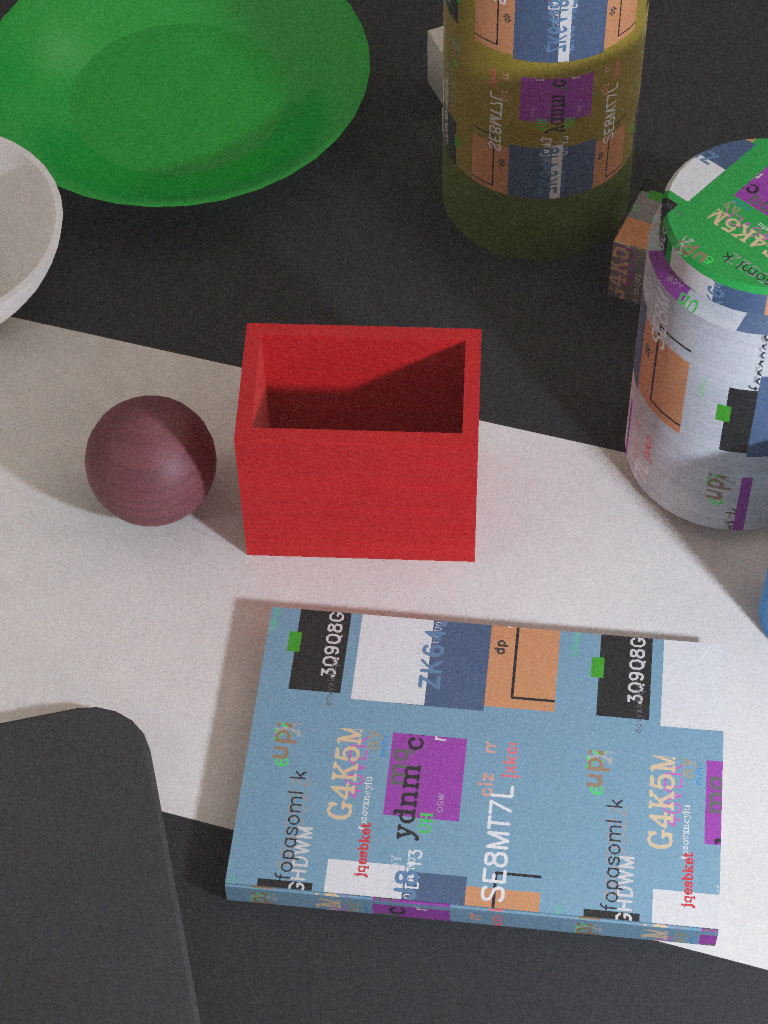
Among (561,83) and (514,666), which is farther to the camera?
(561,83)

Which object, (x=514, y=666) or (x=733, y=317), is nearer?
(x=733, y=317)

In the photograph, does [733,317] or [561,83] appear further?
[561,83]

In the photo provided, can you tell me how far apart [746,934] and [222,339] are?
1.176 ft

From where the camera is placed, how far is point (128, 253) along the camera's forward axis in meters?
1.027

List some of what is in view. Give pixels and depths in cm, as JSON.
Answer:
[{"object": "ball", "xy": [150, 460], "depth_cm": 89.3}, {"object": "bin", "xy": [358, 469], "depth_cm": 87.3}]

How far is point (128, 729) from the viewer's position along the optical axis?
2.832 ft

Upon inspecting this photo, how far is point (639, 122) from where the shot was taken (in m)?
1.073

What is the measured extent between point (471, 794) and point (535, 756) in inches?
1.17

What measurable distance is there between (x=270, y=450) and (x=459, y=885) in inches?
7.23

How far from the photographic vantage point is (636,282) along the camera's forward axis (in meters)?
0.992

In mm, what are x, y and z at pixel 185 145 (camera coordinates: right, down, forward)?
(-95, -176, 1063)

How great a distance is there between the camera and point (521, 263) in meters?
1.019

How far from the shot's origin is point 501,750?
852 millimetres

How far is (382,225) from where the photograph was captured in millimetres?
1035

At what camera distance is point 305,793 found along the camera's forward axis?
84.2cm

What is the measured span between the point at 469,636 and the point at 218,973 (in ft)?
0.552

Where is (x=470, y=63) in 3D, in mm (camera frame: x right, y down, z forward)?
(37, -191, 943)
